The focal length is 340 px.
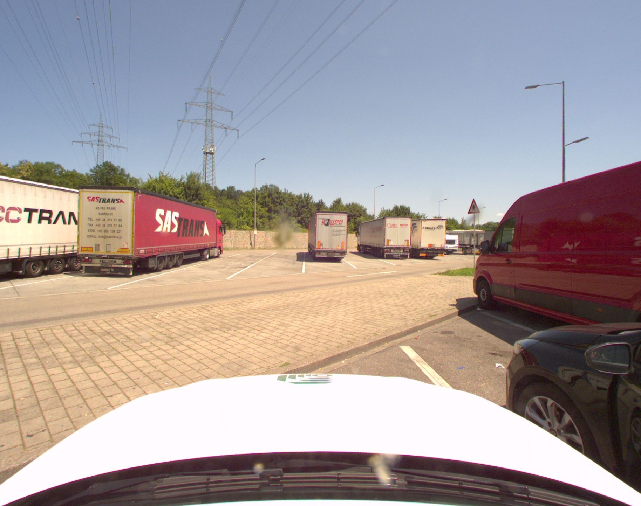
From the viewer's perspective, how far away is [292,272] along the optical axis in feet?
62.2

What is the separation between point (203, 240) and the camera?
2466 centimetres

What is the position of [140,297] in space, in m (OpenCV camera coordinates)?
(-5.26, 1.29, 9.59)

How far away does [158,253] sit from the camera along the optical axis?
1713 cm

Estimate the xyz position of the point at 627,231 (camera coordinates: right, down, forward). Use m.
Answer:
(3.77, -0.27, 4.44)

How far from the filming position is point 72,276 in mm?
14714

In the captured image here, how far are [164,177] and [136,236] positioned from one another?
111ft

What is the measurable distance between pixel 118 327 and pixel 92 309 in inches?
119

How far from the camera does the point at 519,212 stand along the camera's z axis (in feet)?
22.9

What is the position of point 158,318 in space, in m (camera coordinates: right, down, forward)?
(-3.07, 1.23, 6.24)

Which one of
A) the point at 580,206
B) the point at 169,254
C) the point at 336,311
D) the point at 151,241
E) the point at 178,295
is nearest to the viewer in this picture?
the point at 580,206

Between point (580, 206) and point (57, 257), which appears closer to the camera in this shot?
point (580, 206)

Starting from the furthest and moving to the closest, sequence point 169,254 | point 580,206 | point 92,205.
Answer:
1. point 169,254
2. point 92,205
3. point 580,206

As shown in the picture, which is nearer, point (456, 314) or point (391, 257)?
point (456, 314)

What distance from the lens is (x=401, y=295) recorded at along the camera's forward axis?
9481mm

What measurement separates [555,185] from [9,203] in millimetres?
17330

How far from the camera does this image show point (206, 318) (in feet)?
20.8

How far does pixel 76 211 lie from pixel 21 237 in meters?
2.22

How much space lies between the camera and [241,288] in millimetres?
11997

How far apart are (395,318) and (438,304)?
1.99 metres

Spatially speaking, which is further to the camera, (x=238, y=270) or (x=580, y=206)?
(x=238, y=270)

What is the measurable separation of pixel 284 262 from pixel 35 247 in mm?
15323

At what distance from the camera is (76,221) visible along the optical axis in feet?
46.0
